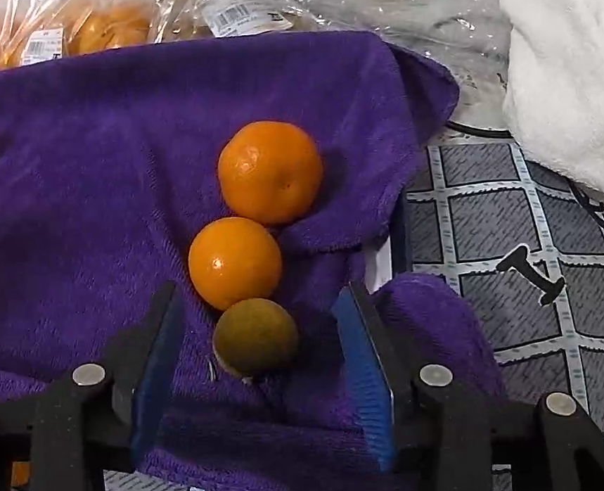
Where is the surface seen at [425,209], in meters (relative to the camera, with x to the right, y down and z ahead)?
(0.055, -0.015, 0.187)

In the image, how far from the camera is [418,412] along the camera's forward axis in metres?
0.078

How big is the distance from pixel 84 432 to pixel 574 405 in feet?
0.310

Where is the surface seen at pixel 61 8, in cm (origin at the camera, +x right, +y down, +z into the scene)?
(-21.0, -20.2, 29.4)

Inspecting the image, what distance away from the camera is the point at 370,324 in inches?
3.97

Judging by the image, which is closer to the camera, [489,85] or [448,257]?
[448,257]

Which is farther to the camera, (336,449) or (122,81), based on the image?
(122,81)

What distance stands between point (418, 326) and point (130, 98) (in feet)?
0.718

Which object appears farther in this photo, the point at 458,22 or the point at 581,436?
the point at 458,22

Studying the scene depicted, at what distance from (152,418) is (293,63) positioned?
7.83 inches

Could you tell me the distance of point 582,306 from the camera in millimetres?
146

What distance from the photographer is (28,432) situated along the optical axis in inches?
2.54

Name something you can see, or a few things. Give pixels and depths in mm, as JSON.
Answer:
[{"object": "greenish fruit", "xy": [255, 335], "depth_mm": 132}]

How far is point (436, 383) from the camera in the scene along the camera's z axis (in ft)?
0.269

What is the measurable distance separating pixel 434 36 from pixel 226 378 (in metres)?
0.251

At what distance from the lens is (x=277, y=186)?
0.532 feet

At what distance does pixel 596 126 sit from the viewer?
0.148 m

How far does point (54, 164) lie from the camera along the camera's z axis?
22.3 centimetres
